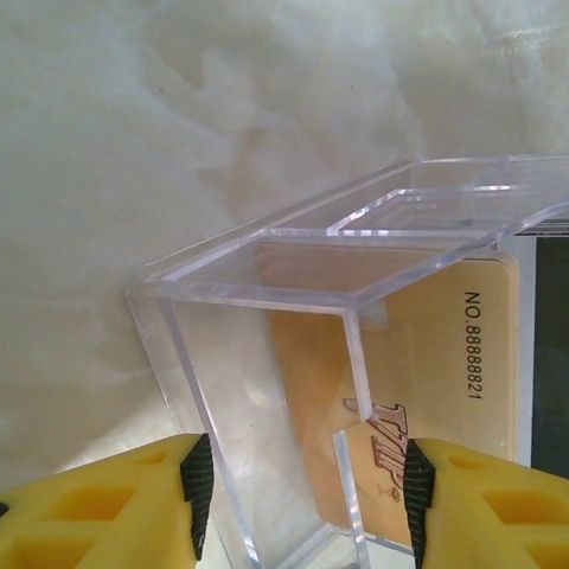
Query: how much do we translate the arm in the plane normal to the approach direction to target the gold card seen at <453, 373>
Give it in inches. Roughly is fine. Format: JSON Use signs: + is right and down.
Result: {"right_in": 1, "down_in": -1}
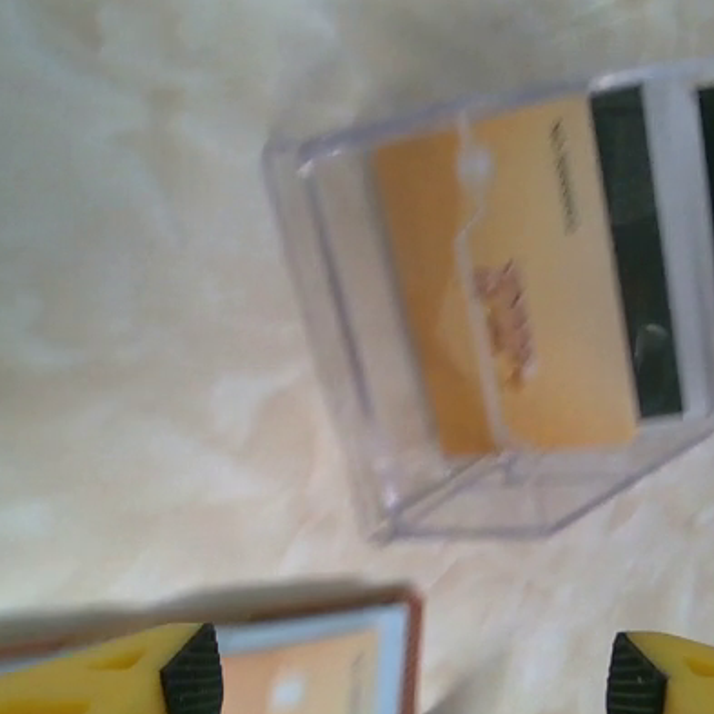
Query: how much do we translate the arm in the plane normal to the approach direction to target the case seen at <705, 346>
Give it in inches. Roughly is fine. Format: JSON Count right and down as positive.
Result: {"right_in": 3, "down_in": 0}
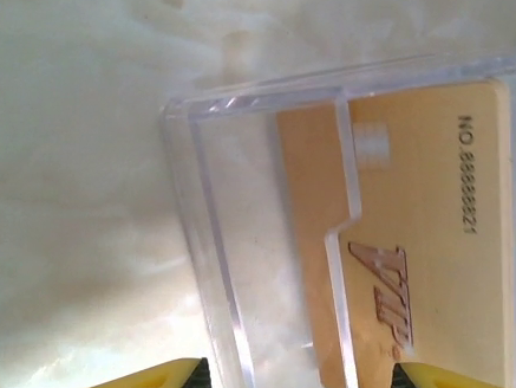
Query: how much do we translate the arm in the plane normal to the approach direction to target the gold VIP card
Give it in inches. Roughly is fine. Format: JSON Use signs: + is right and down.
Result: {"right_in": 1, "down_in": -1}
